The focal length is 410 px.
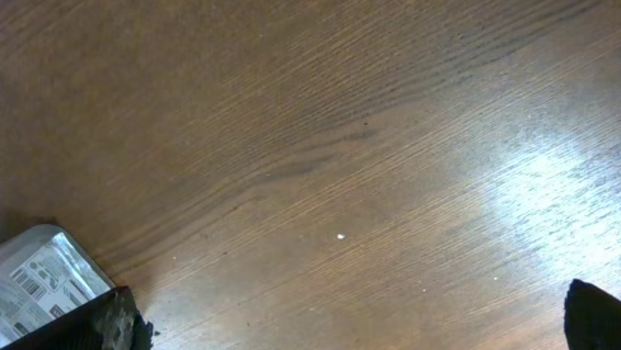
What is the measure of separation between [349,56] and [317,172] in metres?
0.085

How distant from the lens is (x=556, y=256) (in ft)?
1.055

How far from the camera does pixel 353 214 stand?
0.314 metres

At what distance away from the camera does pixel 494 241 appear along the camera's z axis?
0.318 metres

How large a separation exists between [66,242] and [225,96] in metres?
0.163

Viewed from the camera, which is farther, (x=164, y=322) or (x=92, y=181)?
(x=164, y=322)

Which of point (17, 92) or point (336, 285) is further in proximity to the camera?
point (336, 285)

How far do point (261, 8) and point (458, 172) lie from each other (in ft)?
0.584

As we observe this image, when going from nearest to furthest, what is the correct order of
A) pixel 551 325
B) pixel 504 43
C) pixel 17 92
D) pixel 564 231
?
pixel 504 43, pixel 17 92, pixel 564 231, pixel 551 325

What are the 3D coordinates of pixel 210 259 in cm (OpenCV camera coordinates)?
(-7.8, 6.6, 33.3)

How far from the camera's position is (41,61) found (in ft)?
0.909

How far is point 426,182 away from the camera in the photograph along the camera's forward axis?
0.989 ft

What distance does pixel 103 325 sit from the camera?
0.271 ft

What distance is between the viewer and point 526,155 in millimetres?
290

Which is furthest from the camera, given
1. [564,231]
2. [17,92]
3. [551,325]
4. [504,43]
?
[551,325]

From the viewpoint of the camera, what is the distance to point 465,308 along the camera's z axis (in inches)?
13.56

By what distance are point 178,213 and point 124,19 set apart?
139 mm

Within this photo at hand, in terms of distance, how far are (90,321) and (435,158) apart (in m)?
0.255

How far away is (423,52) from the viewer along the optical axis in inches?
10.44

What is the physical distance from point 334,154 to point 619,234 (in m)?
0.236

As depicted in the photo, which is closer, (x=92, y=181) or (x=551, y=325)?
(x=92, y=181)

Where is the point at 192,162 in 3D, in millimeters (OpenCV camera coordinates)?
(-84, -9, 301)

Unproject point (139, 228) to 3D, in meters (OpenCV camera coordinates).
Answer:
(-0.130, 0.040, 0.324)
